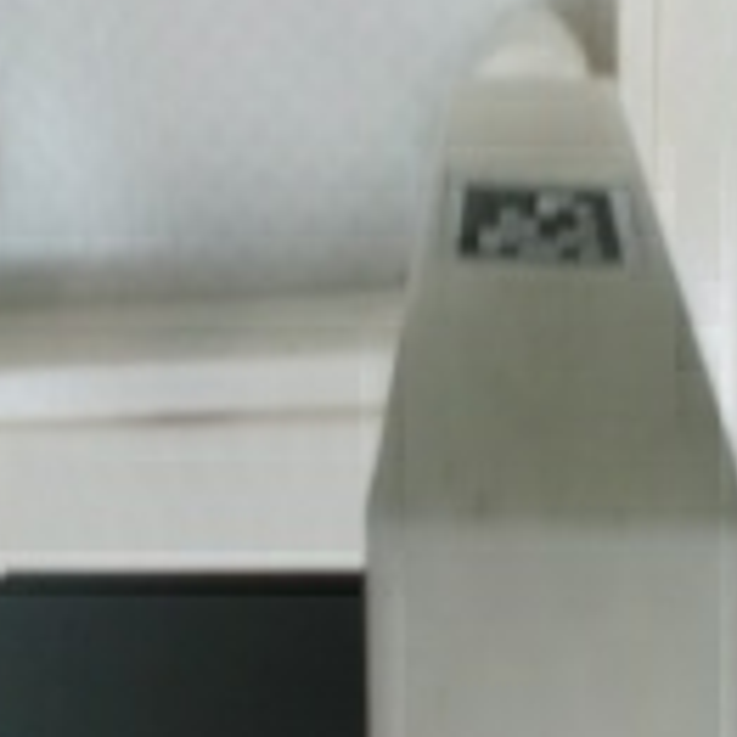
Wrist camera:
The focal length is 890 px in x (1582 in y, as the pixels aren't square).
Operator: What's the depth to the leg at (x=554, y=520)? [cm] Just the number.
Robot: 7.0
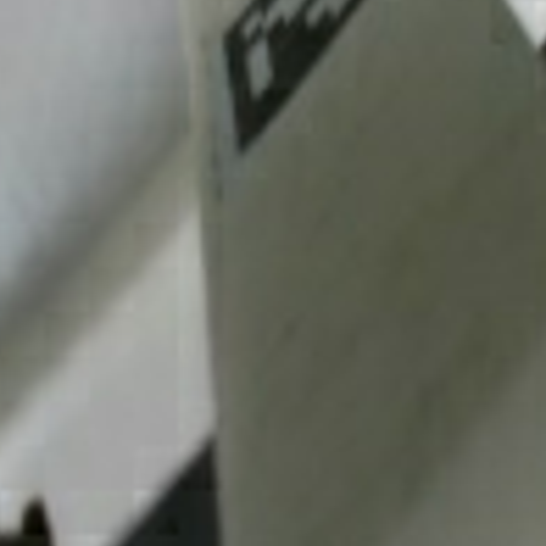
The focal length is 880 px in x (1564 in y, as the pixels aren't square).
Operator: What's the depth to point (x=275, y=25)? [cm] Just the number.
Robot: 10.1
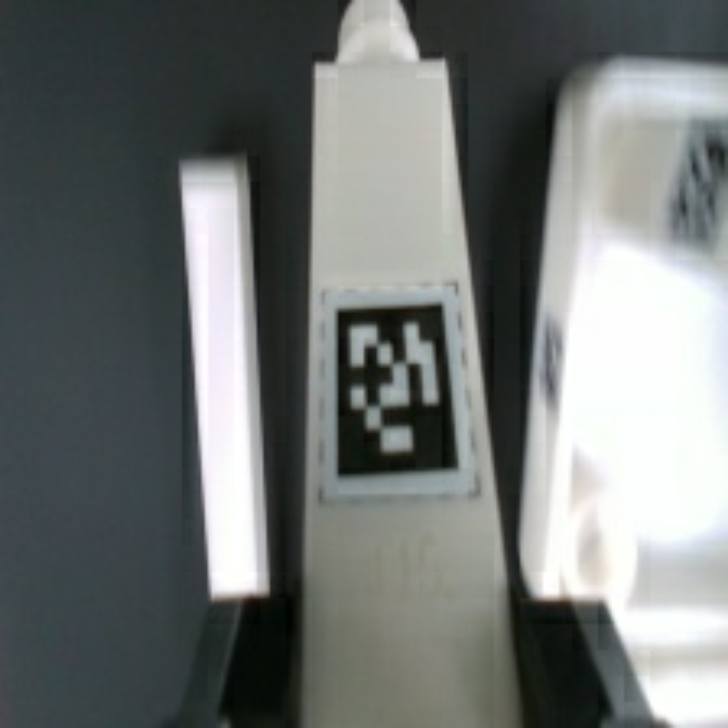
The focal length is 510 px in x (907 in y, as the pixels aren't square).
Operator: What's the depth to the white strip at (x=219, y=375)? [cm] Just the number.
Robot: 21.9
